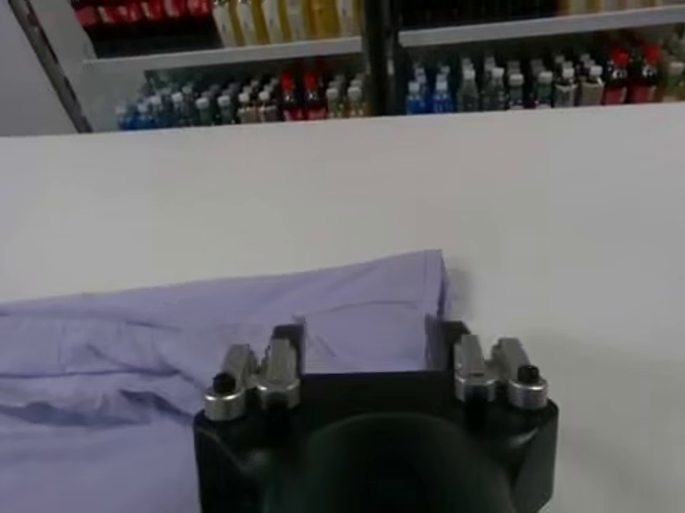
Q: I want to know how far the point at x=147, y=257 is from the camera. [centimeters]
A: 44.0 cm
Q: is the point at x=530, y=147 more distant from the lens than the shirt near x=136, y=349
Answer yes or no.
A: yes
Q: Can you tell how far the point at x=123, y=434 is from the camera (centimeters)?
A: 29.3 cm
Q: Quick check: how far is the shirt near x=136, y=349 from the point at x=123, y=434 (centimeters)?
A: 7.0 cm
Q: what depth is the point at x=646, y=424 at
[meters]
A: 0.241 m
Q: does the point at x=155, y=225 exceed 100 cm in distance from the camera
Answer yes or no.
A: no
